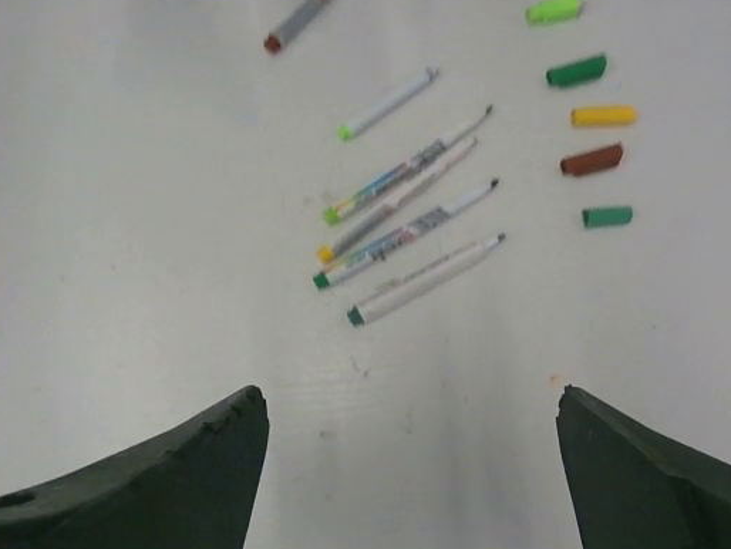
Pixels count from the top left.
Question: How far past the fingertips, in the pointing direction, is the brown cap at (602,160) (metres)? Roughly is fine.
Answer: 0.24 metres.

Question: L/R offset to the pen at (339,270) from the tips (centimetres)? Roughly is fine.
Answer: 5 centimetres to the left.

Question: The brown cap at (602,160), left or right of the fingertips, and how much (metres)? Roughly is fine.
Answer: 0.12 metres to the right.

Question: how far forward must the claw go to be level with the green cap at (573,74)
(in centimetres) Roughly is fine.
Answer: 29 centimetres.

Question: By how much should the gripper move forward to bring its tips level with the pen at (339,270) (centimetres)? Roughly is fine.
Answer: 16 centimetres.

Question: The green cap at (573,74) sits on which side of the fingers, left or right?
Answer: Right.

